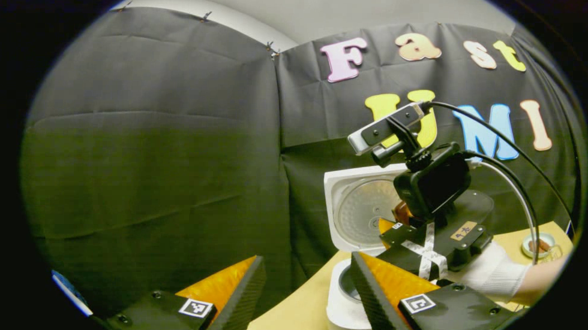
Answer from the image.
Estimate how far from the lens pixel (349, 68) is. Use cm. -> Estimated at 95.7 centimetres.
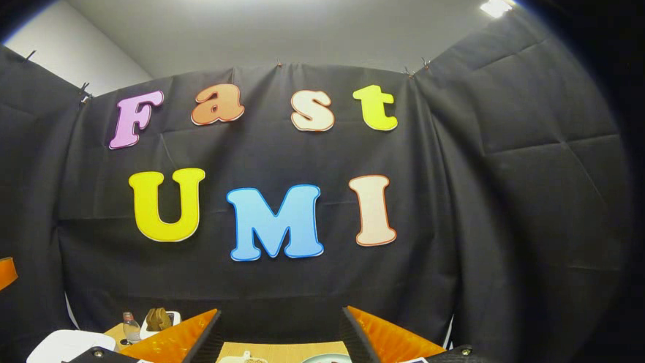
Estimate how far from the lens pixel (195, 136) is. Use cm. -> Estimated at 82.8 centimetres.
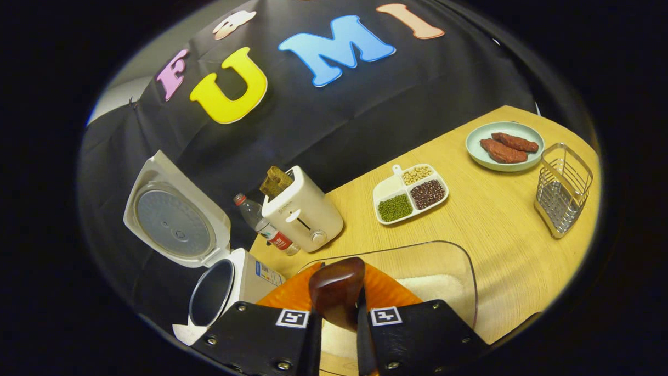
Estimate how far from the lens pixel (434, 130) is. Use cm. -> Estimated at 51.9 centimetres.
